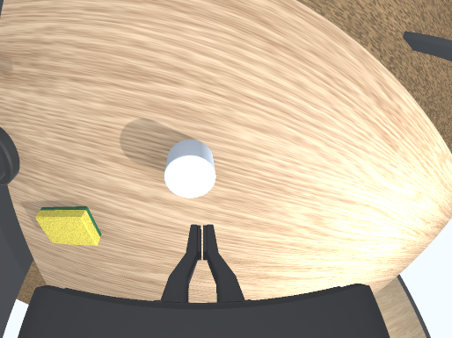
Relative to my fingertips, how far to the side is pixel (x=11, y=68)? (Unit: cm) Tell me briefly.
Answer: From here, 22 centimetres left.
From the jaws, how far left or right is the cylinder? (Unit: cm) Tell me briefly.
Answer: Around 1 centimetre left.
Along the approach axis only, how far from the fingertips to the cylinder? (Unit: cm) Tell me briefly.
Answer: Estimated 9 centimetres.
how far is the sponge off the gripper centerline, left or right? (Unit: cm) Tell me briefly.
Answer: Just about 19 centimetres left.
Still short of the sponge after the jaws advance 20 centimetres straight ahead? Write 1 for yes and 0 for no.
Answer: 0
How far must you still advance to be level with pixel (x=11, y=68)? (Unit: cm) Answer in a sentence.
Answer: That'd be 12 centimetres.
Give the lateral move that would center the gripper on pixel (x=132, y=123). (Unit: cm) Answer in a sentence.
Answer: It comes to 7 centimetres left.
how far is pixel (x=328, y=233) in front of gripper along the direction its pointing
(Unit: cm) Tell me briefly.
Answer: Looks like 13 centimetres.
